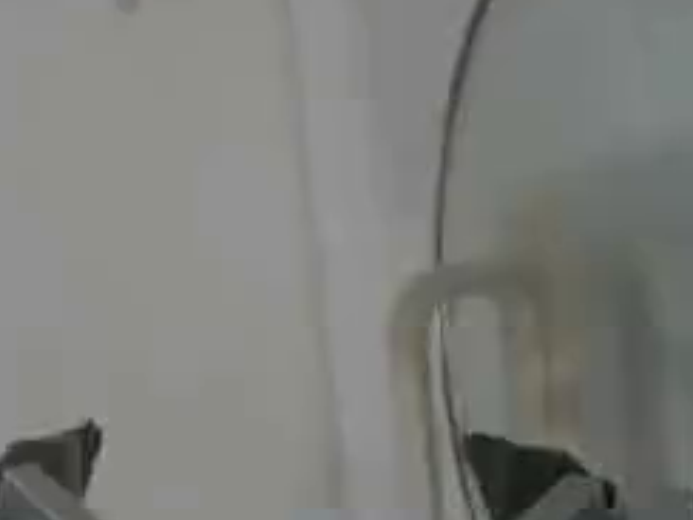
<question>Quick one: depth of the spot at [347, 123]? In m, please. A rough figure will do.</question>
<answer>0.52</answer>
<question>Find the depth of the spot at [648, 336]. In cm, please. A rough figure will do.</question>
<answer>27</answer>
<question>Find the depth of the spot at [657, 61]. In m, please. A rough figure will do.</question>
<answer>0.24</answer>
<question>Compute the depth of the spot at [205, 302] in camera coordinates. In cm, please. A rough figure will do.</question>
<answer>61</answer>
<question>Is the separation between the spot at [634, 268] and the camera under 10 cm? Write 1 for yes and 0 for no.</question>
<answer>0</answer>
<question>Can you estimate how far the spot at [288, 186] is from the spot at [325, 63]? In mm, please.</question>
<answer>99</answer>
